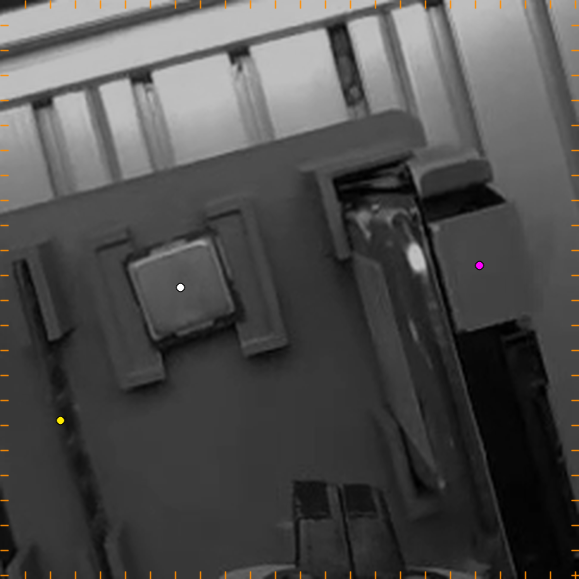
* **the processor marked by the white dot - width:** 34mm.
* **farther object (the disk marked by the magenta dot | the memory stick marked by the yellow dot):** The memory stick.
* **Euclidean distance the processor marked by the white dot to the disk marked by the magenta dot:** 160mm.
